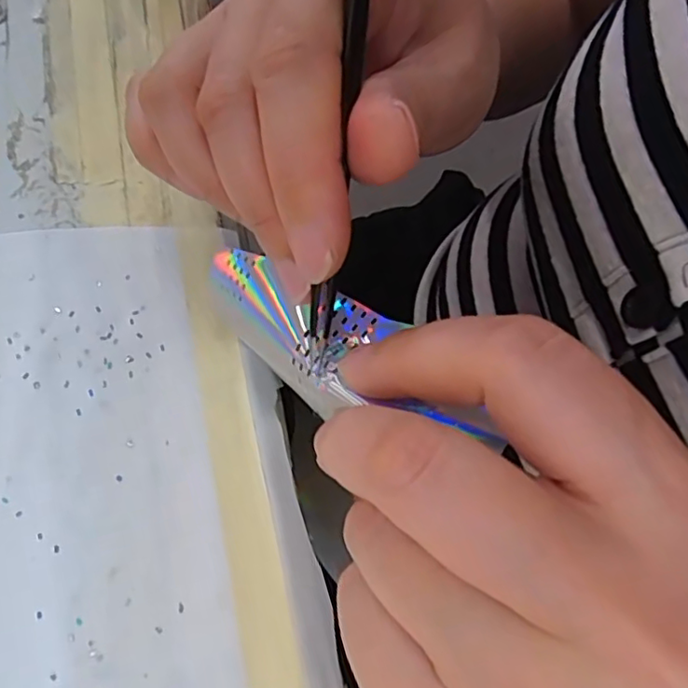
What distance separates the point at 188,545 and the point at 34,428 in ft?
0.190

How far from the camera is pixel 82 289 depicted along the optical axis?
0.185 meters

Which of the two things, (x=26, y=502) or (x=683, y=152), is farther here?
(x=683, y=152)

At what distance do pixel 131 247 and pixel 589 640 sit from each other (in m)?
0.166

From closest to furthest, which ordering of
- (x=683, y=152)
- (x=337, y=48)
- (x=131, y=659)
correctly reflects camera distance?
(x=337, y=48) < (x=131, y=659) < (x=683, y=152)

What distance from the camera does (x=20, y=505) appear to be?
158mm

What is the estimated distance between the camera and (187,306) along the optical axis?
19.1cm

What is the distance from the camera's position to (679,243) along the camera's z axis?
0.610ft

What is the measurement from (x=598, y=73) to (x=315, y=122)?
0.435ft

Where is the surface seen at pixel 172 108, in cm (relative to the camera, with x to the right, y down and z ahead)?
(-4.2, -5.7, 13.5)

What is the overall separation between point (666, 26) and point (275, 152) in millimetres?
137

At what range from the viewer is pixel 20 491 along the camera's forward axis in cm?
15.9

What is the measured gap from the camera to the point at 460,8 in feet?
0.504

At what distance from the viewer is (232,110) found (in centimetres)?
12.7

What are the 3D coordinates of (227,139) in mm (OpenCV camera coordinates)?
(-27, -46, 130)

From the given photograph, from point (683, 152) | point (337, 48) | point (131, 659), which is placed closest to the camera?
point (337, 48)

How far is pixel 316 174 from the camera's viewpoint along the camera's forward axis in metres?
0.119

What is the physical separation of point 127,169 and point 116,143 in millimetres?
12

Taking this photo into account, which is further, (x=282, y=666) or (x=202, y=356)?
(x=202, y=356)

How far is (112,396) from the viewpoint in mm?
174

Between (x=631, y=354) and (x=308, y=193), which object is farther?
(x=631, y=354)

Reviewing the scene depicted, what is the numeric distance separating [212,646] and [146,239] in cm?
12.9

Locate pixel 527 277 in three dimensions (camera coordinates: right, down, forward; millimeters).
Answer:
(77, -30, 278)
